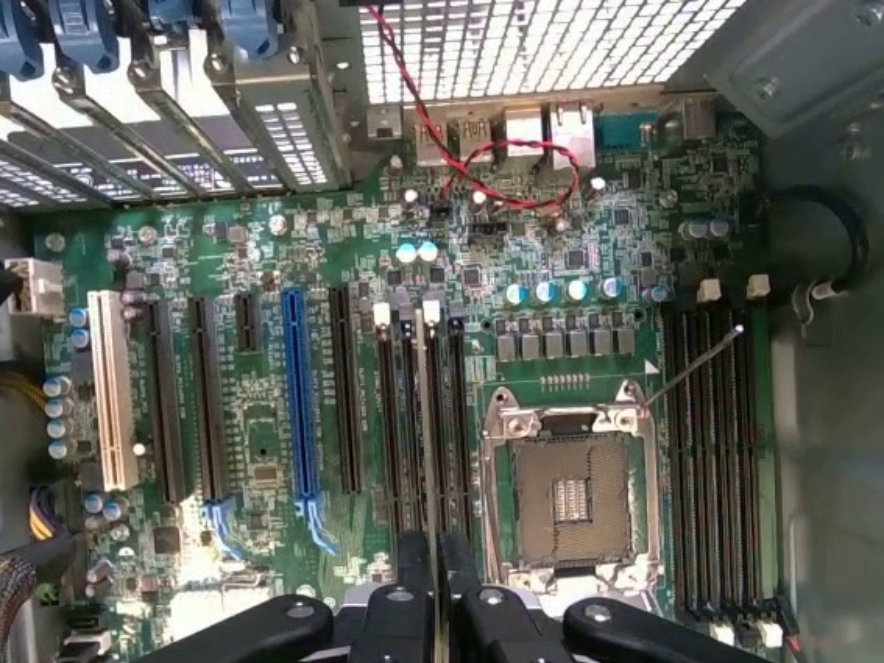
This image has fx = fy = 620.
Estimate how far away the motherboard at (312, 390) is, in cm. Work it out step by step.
Actual size ≈ 31.9 cm
Opposite edges: (47, 406), (767, 365)
Apparent size = √((767 − 47)² + (406 − 365)²) = 721 px
Distance = focal length × actual size / apparent size = 620 × 31.9 / 721 = 27.4 cm
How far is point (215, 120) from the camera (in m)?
0.187
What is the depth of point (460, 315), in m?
0.250
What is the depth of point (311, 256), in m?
0.272
